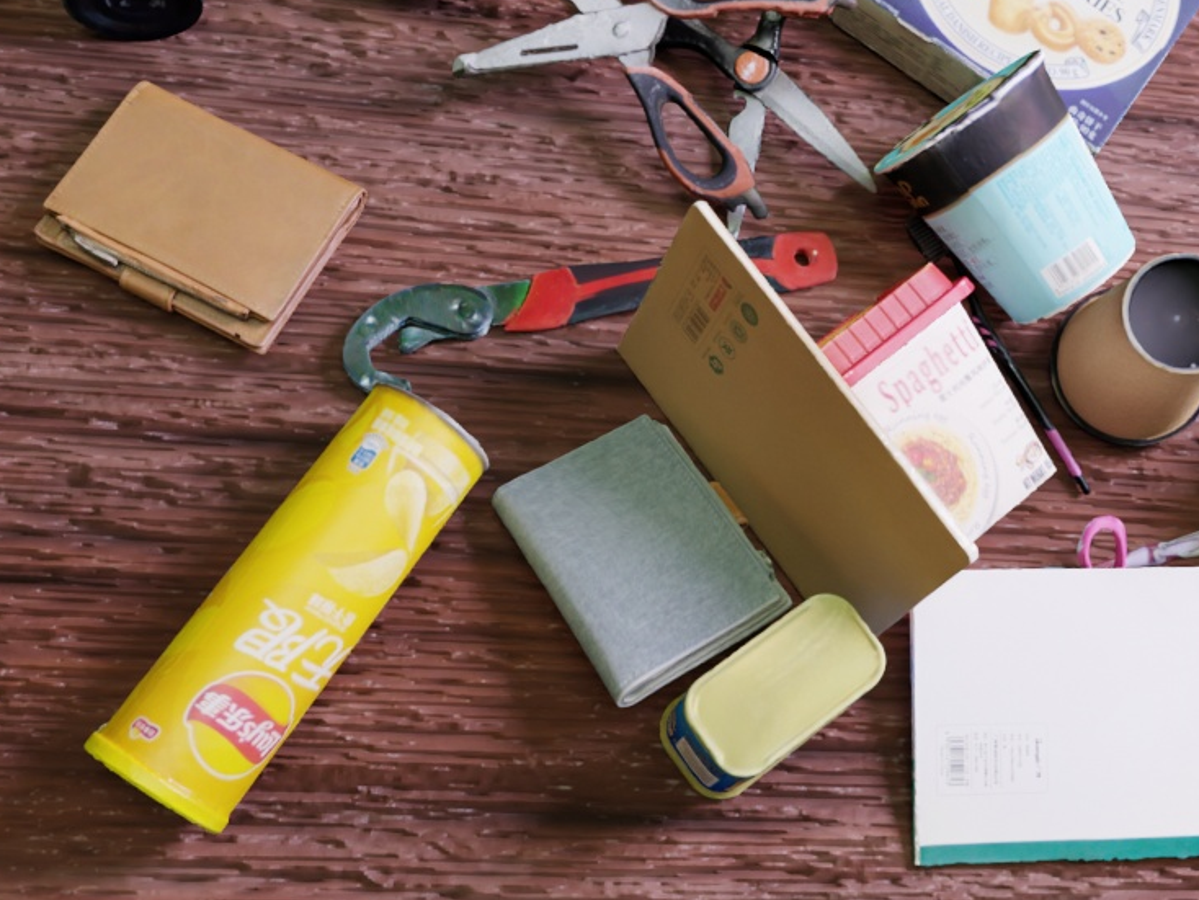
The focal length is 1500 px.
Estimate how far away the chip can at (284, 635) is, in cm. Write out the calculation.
Opposite edges: (432, 405), (145, 795)
Actual size parallel to the image plane: about 22.8 cm
Apparent size = sqrt((432 - 145)^2 + (795 - 405)^2) = 484 px
Depth = focal length * actual size / apparent size = 1500 * 22.8 / 484 = 70.7 cm
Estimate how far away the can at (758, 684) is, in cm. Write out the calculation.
Opposite edges: (675, 765), (864, 621)
Actual size parallel to the image plane: about 11.5 cm
Apparent size = sqrt((864 - 675)^2 + (765 - 621)^2) = 238 px
Depth = focal length * actual size / apparent size = 1500 * 11.5 / 238 = 72.5 cm
